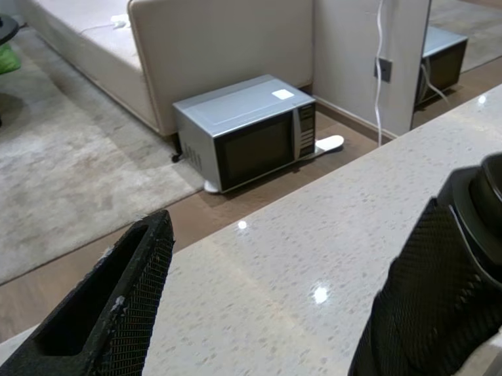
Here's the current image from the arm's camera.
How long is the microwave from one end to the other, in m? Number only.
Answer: 0.55
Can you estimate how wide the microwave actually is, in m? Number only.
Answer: 0.39
